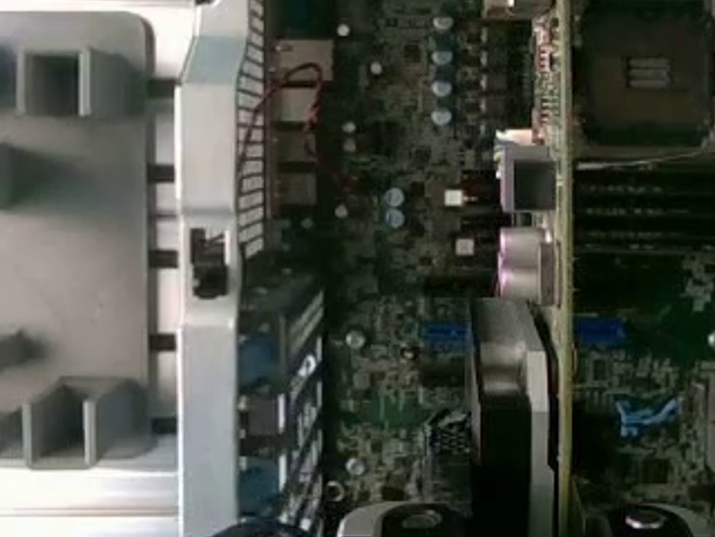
The z-distance from the camera to the surface at (32, 74) is 15 in.
The distance from the surface at (320, 238) to the surface at (191, 459) is 6 in.
The distance from the surface at (108, 312) to the surface at (32, 74) is 4 in.
